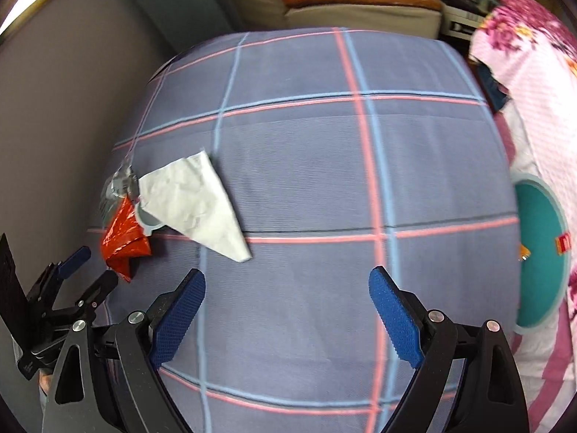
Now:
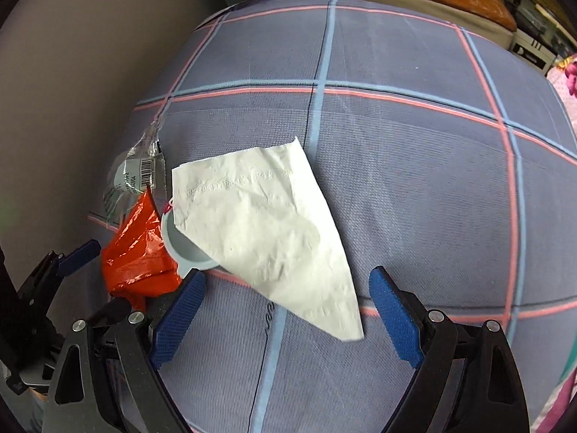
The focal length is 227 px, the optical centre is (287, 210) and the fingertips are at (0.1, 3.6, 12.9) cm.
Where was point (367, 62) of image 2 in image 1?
[254, 86]
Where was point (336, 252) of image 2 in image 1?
[225, 206]
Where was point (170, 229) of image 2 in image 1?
[139, 211]
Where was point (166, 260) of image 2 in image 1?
[139, 231]
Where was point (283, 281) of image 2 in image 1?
[198, 227]
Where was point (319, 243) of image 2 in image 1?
[216, 203]
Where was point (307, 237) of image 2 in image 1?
[210, 201]
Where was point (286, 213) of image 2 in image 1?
[198, 190]
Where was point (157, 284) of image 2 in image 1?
[135, 247]
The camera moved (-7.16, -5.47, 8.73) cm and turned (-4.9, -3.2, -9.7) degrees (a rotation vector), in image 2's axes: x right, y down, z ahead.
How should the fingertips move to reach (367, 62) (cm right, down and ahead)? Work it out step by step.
Match in image 1: (254, 86)
Lens distortion: too large to triangulate
Depth by eye ≈ 16.3 cm
Right of the camera ≈ 7.2 cm
Down from the camera ≈ -13.3 cm
Offset = (right, down, depth) - fingertips = (7.2, -13.3, 16.3) - (0.1, 3.6, 12.9) = (7.1, -16.9, 3.4) cm
Between the fingers? no
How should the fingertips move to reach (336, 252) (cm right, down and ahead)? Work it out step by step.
Match in image 1: (225, 206)
Lens distortion: small
Without the rotation = (225, 206) rotated by (4.9, 3.2, 9.7) degrees = (241, 177)
Parallax in x = 241 - 336 = -95 px
Pixels from centre = 241 - 287 = -46 px
Depth = (focal length * move right - pixels from centre * move ahead) / parallax = (227 * (-7.16) - (-46) * 8.73) / (-95) = (-1625.32 - (-401.58)) / (-95) = -1223.74 / (-95) = 12.9 cm
Right of the camera ≈ 2.9 cm
Down from the camera ≈ 2.5 cm
Offset = (right, down, depth) - fingertips = (2.9, 2.5, 12.9) - (0.1, 3.6, 12.9) = (2.8, -1.1, 0.0) cm
Between the fingers? maybe
